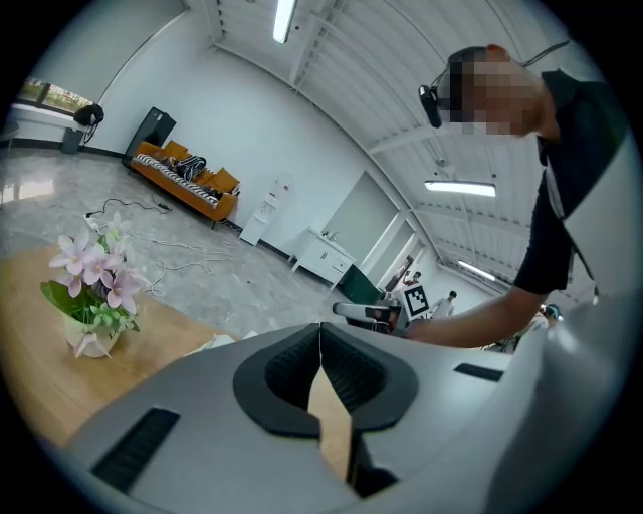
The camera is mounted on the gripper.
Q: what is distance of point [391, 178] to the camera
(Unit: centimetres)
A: 305.6 cm
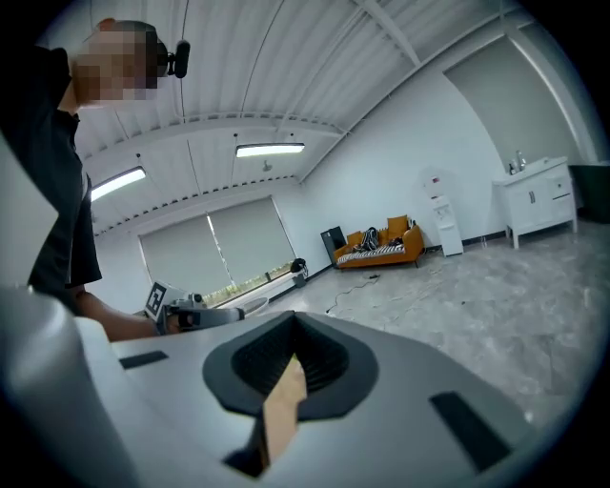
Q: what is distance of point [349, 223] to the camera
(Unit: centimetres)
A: 343.4 cm
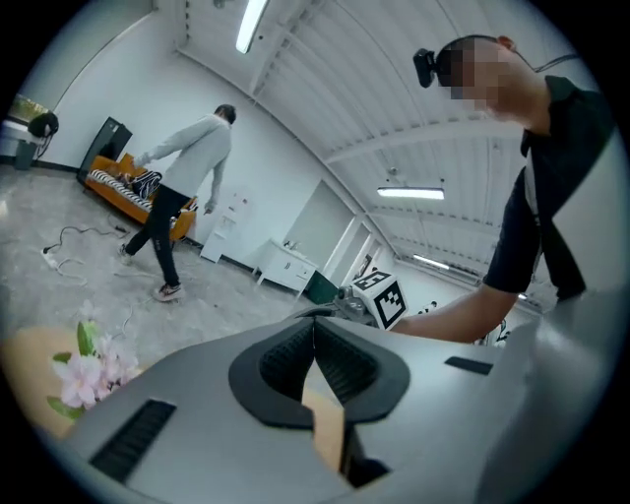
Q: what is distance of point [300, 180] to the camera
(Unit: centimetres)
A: 300.9 cm
